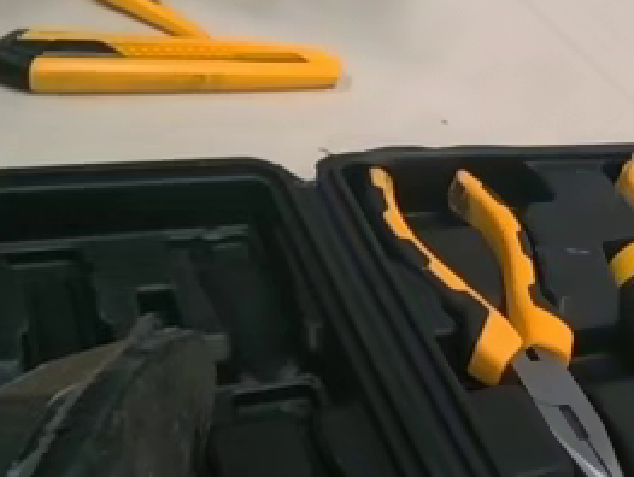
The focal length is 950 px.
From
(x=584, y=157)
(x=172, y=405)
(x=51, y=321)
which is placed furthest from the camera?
(x=584, y=157)

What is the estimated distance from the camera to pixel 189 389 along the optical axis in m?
0.10

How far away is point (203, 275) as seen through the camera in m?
0.29

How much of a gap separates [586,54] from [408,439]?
32.8 centimetres

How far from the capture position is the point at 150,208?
0.31m

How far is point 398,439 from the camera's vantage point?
0.24 m

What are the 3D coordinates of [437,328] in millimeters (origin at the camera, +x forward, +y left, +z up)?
(276, -36, -27)

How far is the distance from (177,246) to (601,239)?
14.5cm

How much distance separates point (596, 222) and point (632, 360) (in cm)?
5.9

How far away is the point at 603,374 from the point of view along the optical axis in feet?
0.95

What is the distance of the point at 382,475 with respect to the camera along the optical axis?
0.782 ft

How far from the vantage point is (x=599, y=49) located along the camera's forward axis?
1.682 ft

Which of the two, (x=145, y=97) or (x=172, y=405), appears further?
(x=145, y=97)

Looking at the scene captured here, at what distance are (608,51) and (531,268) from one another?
258mm

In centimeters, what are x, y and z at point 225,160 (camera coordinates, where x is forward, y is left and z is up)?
(31.7, 2.9, 2.5)

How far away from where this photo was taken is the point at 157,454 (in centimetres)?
8.4

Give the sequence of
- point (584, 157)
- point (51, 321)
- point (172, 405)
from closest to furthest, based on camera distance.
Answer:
1. point (172, 405)
2. point (51, 321)
3. point (584, 157)

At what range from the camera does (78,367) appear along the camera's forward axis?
0.08m

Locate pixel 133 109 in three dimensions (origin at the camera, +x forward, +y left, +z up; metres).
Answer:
(0.388, 0.070, 0.050)

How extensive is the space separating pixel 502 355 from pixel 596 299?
5.1 centimetres

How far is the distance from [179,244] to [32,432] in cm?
23.1
